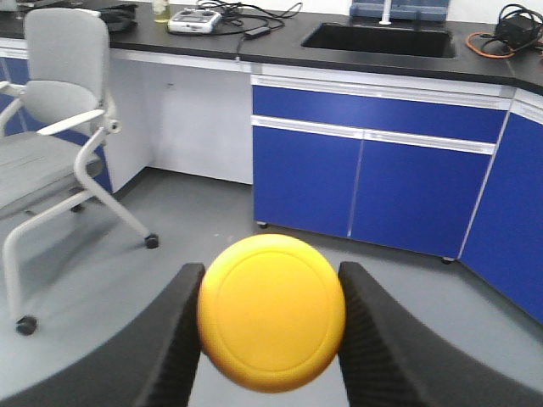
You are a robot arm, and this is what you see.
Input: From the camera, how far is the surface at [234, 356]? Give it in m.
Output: It's roughly 0.073 m from the lens.
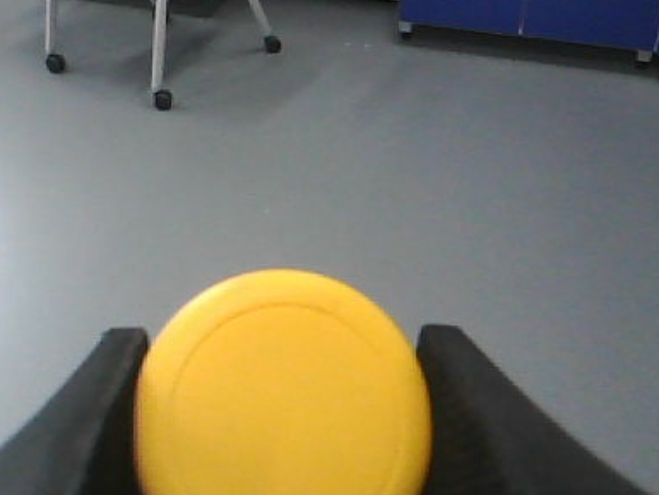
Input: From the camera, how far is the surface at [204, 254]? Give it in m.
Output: It's roughly 1.822 m from the lens.
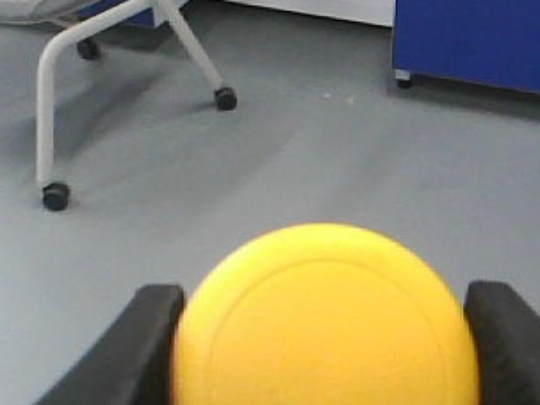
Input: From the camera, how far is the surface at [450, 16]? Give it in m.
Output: It's roughly 1.996 m from the lens.
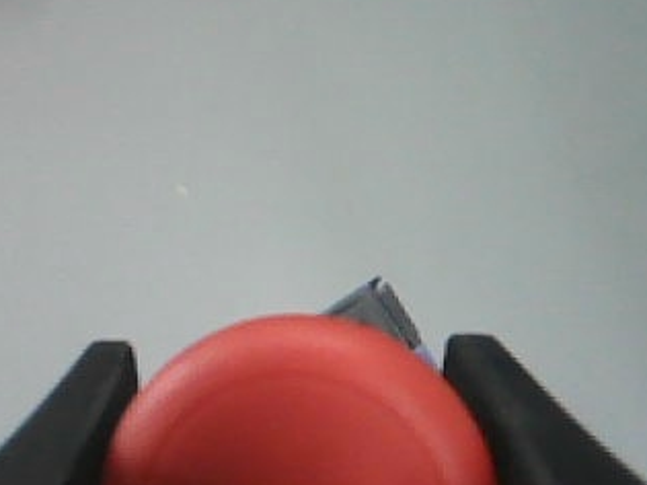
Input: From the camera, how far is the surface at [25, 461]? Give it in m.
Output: It's roughly 0.103 m from the lens.
